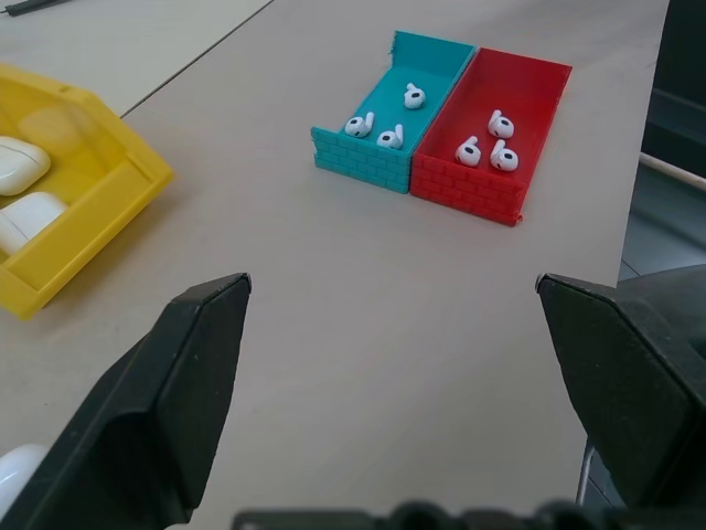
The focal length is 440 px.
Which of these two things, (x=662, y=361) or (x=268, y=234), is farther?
(x=268, y=234)

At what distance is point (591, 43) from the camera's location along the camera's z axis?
0.39 metres

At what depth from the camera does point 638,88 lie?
35.2 centimetres

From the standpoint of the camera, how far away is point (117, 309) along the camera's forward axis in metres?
0.24

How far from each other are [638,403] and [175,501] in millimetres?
75

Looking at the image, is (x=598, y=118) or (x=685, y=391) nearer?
(x=685, y=391)

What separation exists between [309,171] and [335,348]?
13.7 centimetres

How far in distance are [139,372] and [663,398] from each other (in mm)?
78

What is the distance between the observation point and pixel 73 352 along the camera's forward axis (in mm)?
229

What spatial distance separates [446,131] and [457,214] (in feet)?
0.27

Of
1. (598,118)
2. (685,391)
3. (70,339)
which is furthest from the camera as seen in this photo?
(598,118)

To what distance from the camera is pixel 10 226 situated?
251 mm

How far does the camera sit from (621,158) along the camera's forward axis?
30.4 cm

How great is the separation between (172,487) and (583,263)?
0.25 m

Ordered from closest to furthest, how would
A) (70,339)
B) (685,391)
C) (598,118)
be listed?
1. (685,391)
2. (70,339)
3. (598,118)

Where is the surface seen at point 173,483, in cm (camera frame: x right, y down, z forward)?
(-2.7, 3.3, 6.5)

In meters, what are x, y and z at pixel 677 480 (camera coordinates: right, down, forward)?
(0.048, 0.031, 0.062)

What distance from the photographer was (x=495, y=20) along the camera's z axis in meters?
0.42

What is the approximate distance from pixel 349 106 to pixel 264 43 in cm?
13.1

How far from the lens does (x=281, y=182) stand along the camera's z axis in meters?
0.30

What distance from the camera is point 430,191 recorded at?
0.914 feet

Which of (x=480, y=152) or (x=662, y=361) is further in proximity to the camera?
(x=480, y=152)

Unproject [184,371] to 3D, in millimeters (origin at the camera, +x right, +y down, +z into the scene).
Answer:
(-25, 16, 66)
